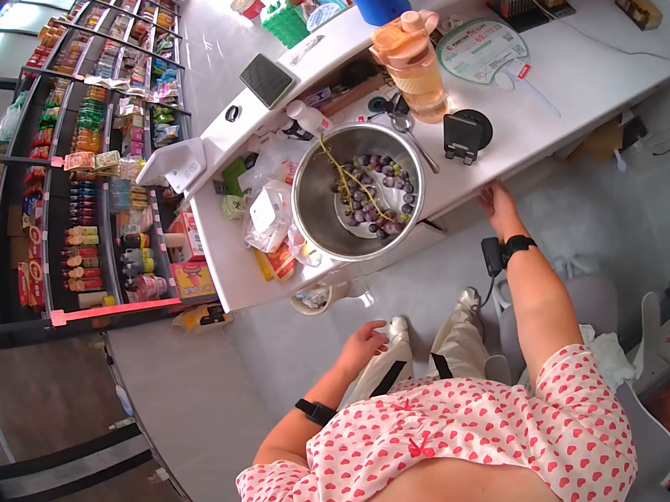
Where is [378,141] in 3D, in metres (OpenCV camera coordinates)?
(0.090, -0.236, 0.563)

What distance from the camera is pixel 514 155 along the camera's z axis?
1.444ft

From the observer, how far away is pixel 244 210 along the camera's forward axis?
2.190 ft

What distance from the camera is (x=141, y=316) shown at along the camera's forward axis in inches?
52.96

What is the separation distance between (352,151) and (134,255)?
1.370 meters

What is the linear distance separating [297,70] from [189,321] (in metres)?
1.493

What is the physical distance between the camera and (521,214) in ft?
3.456

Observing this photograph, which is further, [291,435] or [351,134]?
[351,134]

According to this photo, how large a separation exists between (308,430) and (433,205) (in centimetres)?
46.0

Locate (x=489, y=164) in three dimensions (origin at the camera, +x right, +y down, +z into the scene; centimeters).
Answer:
(29.1, -16.7, 45.8)

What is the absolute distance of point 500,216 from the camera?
47.7 centimetres

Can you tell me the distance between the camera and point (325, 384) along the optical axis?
44.0 centimetres

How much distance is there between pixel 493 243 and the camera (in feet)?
1.455

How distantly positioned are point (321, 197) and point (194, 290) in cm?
129.1

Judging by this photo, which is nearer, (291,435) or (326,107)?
(291,435)

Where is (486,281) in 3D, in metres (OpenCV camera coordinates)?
(0.662, 0.135, 1.098)

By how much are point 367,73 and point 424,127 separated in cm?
18.2

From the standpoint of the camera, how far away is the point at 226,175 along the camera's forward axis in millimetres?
704

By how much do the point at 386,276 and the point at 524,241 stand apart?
91.8 centimetres

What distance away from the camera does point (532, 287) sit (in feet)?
1.129
